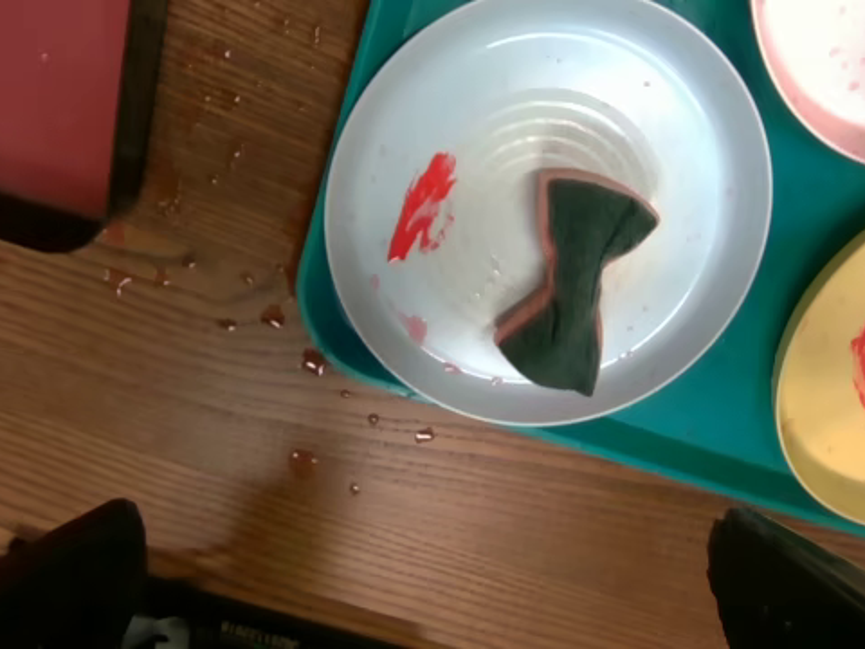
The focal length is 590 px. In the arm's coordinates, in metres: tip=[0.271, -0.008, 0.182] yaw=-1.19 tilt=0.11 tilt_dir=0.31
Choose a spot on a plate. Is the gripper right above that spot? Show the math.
Plate: at (537, 83)
Going straight down, the gripper lands at: (424, 261)
Offset right in the picture: about 0.047 m
Offset up in the picture: about 0.077 m
Picture right, in the arm's axes = (cos(yaw), sin(yaw)) = (cos(-1.19), sin(-1.19)) = (0.372, -0.928)
Picture up, in the arm's axes = (-sin(yaw), cos(yaw)) = (0.928, 0.372)
Move = offset right * picture right + offset up * picture up = 0.047 * (0.372, -0.928) + 0.077 * (0.928, 0.372) = (0.089, -0.015) m
Goal = tip + move = (0.271, -0.008) + (0.089, -0.015) = (0.360, -0.023) m
Distance to move = sqrt(0.089^2 + (-0.015)^2) = 0.090 m
Lined up (within 0.02 m)? 0.090 >= 0.02, so no
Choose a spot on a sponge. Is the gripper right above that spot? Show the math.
Sponge: at (597, 222)
Going straight down, the gripper lands at: (424, 261)
Offset right in the picture: about 0.069 m
Offset up in the picture: about 0.024 m
Picture right, in the arm's axes = (cos(yaw), sin(yaw)) = (cos(-1.19), sin(-1.19)) = (0.372, -0.928)
Picture up, in the arm's axes = (-sin(yaw), cos(yaw)) = (0.928, 0.372)
Move = offset right * picture right + offset up * picture up = 0.069 * (0.372, -0.928) + 0.024 * (0.928, 0.372) = (0.048, -0.055) m
Goal = tip + move = (0.271, -0.008) + (0.048, -0.055) = (0.319, -0.063) m
Distance to move = sqrt(0.048^2 + (-0.055)^2) = 0.073 m
Lined up (within 0.02 m)? 0.073 >= 0.02, so no
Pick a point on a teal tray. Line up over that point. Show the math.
Teal tray: at (692, 435)
Going straight down, the gripper lands at: (424, 261)
Offset right in the picture: about 0.142 m
Offset up in the picture: about -0.092 m
Picture right, in the arm's axes = (cos(yaw), sin(yaw)) = (cos(-1.19), sin(-1.19)) = (0.372, -0.928)
Picture up, in the arm's axes = (-sin(yaw), cos(yaw)) = (0.928, 0.372)
Move = offset right * picture right + offset up * picture up = 0.142 * (0.372, -0.928) + (-0.092) * (0.928, 0.372) = (-0.033, -0.166) m
Goal = tip + move = (0.271, -0.008) + (-0.033, -0.166) = (0.238, -0.174) m
Distance to move = sqrt((-0.033)^2 + (-0.166)^2) = 0.169 m
Lined up to begin with (within 0.02 m)? 0.169 >= 0.02, so no
